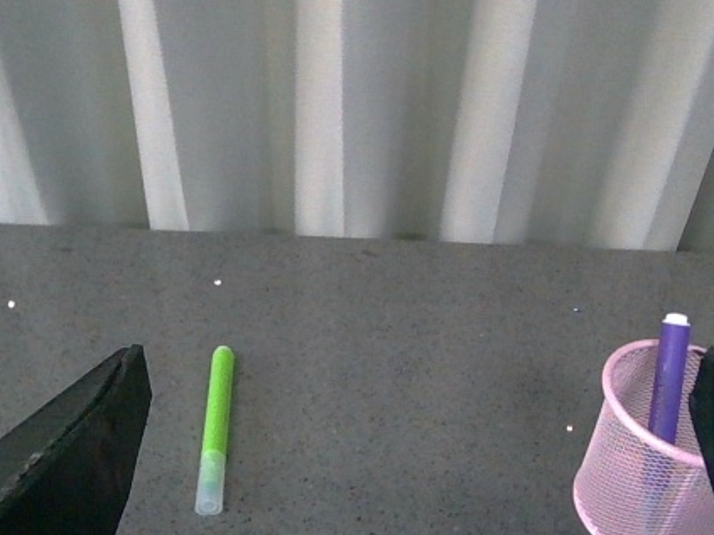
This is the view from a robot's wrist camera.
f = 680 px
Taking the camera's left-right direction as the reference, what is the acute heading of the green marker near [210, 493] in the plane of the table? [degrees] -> 85
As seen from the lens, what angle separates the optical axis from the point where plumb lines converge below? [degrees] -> 57
